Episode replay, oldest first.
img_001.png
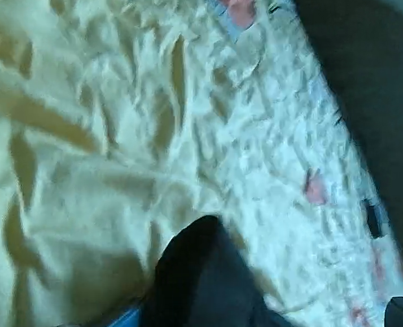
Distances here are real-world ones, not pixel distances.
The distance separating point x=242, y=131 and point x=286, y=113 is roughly 15.7 cm.
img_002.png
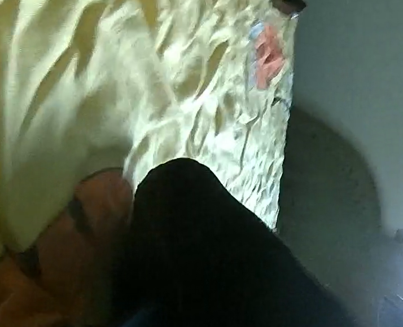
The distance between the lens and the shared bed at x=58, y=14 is 11.9 cm.
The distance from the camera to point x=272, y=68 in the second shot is 55.8 cm.
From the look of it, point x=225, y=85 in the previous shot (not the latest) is 32.4 cm from the camera.
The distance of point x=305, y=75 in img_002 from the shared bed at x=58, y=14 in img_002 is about 110.4 cm.
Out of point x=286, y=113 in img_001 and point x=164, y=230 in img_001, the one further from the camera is point x=286, y=113 in img_001.
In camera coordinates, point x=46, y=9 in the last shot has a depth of 11.4 cm.
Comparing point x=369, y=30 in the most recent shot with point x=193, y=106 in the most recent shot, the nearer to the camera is point x=193, y=106 in the most recent shot.
